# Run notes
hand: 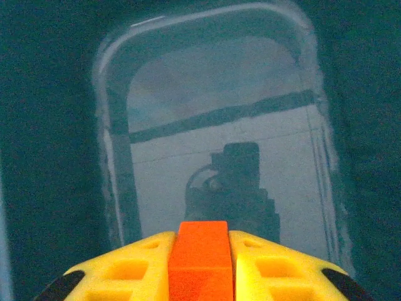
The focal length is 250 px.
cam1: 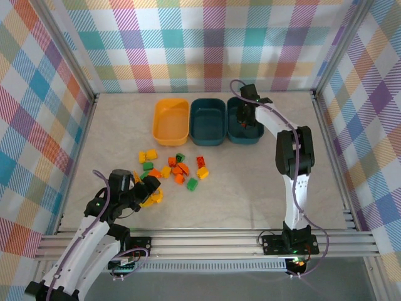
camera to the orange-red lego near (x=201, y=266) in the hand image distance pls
The camera is 0.071 m from the orange-red lego near (x=201, y=266) in the hand image.
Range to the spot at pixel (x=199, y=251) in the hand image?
Around 0.078 m.
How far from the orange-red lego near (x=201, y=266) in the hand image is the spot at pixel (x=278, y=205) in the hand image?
I get 0.083 m.
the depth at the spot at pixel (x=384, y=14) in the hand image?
About 0.091 m from the camera.
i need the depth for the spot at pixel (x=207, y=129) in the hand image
Looks like 0.148 m.
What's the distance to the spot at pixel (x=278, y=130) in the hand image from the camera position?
It's about 0.142 m away.
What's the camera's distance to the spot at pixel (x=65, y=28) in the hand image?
0.127 m from the camera.
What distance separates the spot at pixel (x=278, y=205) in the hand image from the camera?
The depth is 0.141 m.
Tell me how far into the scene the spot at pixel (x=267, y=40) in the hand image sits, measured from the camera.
I'd estimate 0.142 m.
